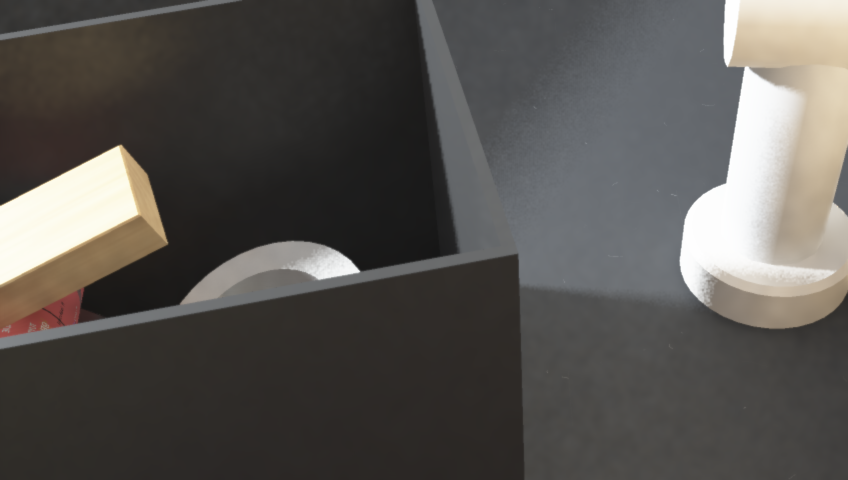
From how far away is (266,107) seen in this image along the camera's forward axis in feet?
1.772

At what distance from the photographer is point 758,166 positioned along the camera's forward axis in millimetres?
558

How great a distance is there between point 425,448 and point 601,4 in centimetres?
53.4

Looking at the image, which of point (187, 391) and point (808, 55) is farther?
point (808, 55)

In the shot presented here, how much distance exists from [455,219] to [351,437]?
132mm

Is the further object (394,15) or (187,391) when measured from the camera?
(394,15)

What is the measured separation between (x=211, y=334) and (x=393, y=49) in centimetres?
21.7

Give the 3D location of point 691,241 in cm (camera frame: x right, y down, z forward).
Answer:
(15.7, 0.1, 61.9)

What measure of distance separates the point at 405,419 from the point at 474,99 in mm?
413

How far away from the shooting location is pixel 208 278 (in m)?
0.531

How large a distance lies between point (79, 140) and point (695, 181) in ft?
1.296

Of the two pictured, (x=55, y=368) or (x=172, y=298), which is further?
(x=172, y=298)

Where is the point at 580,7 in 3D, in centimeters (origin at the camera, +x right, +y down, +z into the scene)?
(12.8, -19.1, 86.4)

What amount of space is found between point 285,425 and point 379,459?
0.048m

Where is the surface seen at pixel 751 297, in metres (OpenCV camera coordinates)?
(0.184, 0.032, 0.593)

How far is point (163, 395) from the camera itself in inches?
15.03

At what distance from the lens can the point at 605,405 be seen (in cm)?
58.1

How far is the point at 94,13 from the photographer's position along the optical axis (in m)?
0.713

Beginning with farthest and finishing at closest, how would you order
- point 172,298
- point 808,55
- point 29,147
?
point 172,298
point 29,147
point 808,55

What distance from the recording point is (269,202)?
1.917 ft

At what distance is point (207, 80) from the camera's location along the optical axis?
1.716ft

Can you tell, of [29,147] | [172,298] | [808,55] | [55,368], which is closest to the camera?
[55,368]

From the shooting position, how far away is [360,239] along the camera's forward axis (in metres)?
0.616
